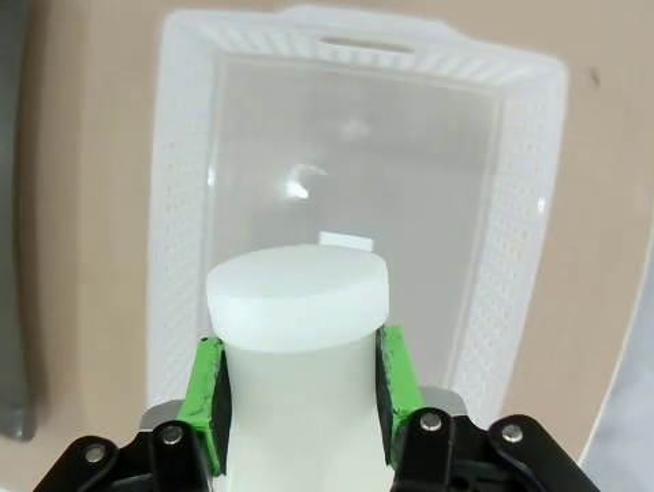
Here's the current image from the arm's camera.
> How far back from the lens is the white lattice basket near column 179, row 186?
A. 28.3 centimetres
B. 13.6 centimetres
A
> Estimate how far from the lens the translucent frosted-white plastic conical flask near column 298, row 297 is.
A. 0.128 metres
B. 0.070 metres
A
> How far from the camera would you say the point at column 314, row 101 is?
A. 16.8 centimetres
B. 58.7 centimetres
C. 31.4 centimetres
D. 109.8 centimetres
C
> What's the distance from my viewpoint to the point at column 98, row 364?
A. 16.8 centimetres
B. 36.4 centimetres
B
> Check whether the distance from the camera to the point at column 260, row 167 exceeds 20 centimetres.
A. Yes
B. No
A
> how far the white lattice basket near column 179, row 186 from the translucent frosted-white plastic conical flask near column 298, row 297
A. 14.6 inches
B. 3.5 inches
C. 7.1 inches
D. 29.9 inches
C
